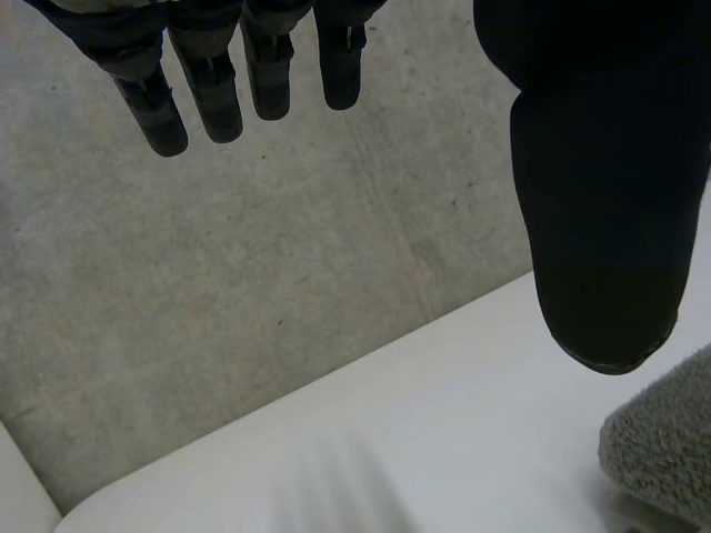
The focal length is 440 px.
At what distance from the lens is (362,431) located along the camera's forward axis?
1.491ft

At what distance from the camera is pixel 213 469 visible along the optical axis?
0.50m

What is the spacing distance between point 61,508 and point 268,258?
41.8cm

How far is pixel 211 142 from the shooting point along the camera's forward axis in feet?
1.88

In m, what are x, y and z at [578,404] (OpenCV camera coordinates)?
(0.186, 0.113, 0.364)

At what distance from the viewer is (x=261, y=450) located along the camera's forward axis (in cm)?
49.8

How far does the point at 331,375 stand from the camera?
2.043 feet

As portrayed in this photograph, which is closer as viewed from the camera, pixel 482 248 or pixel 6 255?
pixel 6 255

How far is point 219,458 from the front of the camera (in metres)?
0.52

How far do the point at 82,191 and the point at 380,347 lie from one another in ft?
1.47

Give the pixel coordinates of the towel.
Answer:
(666, 444)

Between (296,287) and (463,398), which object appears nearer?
(463,398)

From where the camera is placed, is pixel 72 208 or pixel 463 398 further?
pixel 72 208

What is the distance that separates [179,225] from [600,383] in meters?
0.51

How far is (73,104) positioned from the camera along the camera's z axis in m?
0.54

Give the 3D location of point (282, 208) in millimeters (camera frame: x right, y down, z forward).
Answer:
(-101, -85, 600)

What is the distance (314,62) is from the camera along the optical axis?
0.59 m

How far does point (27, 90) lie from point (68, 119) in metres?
0.05
